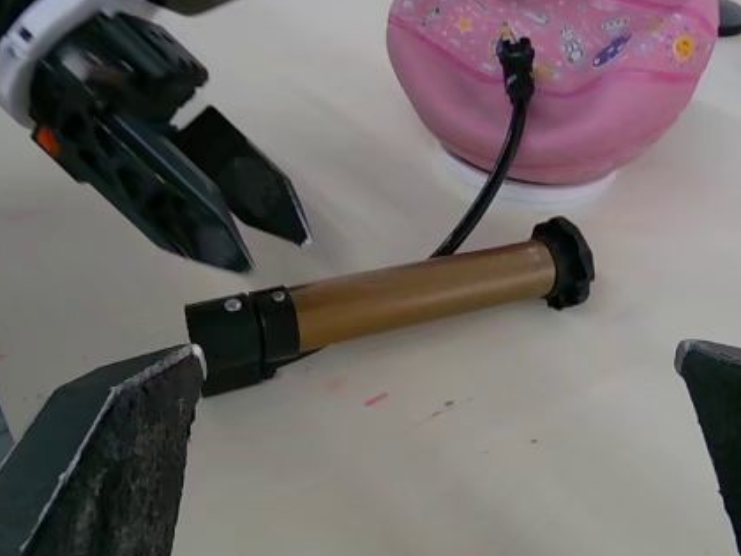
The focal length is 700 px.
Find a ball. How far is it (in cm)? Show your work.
Location: (588, 62)
Edges: (385, 52), (711, 52)
Size in pixels = 711 - 385 = 326 px
Actual size ≈ 17.1 cm
Distance from the camera = focal length × actual size / size in pixels = 700 × 17.1 / 326 = 36.7 cm
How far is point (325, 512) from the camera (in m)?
0.24
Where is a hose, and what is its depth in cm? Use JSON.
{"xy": [491, 186], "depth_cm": 34.1}
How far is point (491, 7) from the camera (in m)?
0.38
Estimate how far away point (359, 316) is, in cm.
29.2
